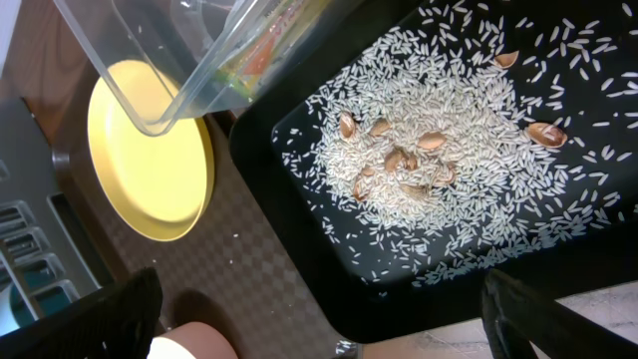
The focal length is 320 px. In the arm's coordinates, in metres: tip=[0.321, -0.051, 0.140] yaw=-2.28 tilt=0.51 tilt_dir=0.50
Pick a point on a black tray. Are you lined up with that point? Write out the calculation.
Black tray: at (588, 263)
Going straight down, the gripper lands at: (415, 181)
Error right in the picture ≈ 0.097 m
Error up in the picture ≈ -0.032 m
Picture right, in the arm's axes = (cos(yaw), sin(yaw)) = (cos(-2.28), sin(-2.28)) = (-0.651, -0.759)
Picture up, in the arm's axes = (-sin(yaw), cos(yaw)) = (0.759, -0.651)
Move = error right * picture right + error up * picture up = 0.097 * (-0.651, -0.759) + (-0.032) * (0.759, -0.651) = (-0.087, -0.053) m
New position = tip + move = (0.321, -0.051) + (-0.087, -0.053) = (0.234, -0.104) m
Length of the move = sqrt((-0.087)^2 + (-0.053)^2) = 0.102 m
Lined up (within 0.02 m)? 0.102 >= 0.02, so no
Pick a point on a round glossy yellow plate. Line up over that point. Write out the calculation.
Round glossy yellow plate: at (156, 170)
Going straight down, the gripper lands at: (415, 181)
Error right in the picture ≈ -0.275 m
Error up in the picture ≈ -0.024 m, ignoring height (the point only appears above the landing spot because of the viewpoint)
Picture right, in the arm's axes = (cos(yaw), sin(yaw)) = (cos(-2.28), sin(-2.28)) = (-0.651, -0.759)
Picture up, in the arm's axes = (-sin(yaw), cos(yaw)) = (0.759, -0.651)
Move = error right * picture right + error up * picture up = -0.275 * (-0.651, -0.759) + (-0.024) * (0.759, -0.651) = (0.161, 0.224) m
New position = tip + move = (0.321, -0.051) + (0.161, 0.224) = (0.482, 0.173) m
Length of the move = sqrt(0.161^2 + 0.224^2) = 0.276 m
Lined up already (within 0.02 m)? 0.276 >= 0.02, so no
